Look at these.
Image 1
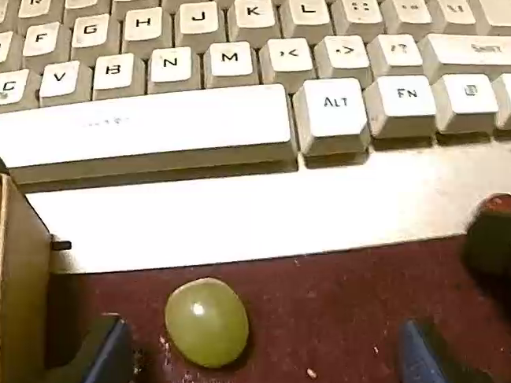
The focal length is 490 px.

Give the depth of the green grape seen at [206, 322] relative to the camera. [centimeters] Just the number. 11.8
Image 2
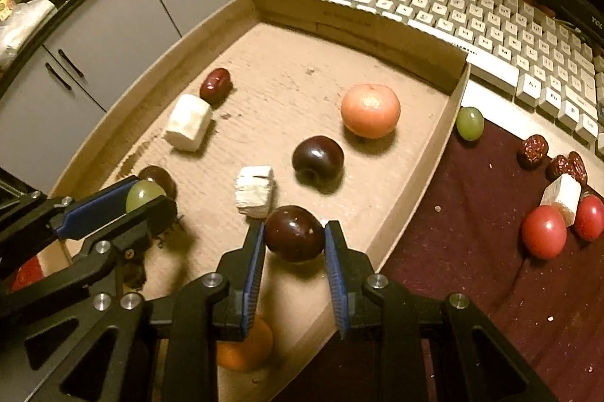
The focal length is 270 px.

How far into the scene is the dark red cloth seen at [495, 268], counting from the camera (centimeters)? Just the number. 12.2
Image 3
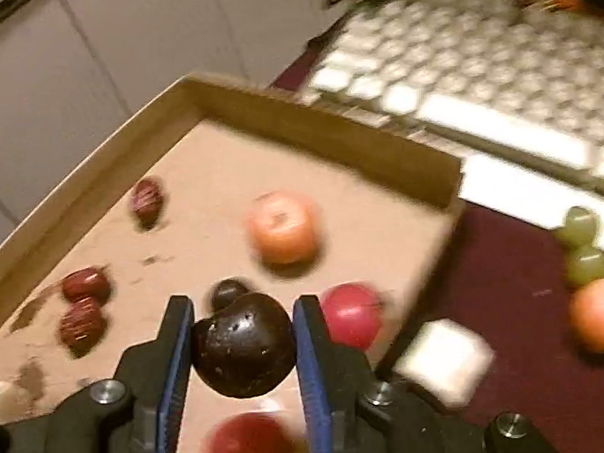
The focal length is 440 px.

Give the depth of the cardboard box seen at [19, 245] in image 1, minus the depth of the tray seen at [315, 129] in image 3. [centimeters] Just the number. -14.1
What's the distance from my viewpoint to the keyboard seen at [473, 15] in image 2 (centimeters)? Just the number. 17.7
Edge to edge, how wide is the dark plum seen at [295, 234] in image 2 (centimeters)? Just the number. 2.7
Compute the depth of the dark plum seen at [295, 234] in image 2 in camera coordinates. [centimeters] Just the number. 10.7
